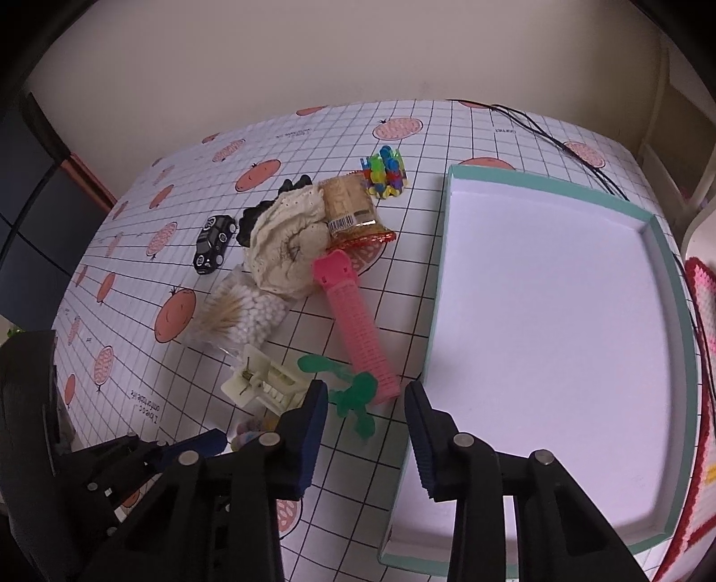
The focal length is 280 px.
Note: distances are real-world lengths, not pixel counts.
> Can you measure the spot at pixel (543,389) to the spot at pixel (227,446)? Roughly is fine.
227 mm
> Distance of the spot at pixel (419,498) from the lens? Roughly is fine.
136 mm
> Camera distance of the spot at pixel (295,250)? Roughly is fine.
217 mm
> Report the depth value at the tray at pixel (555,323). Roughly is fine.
158 mm
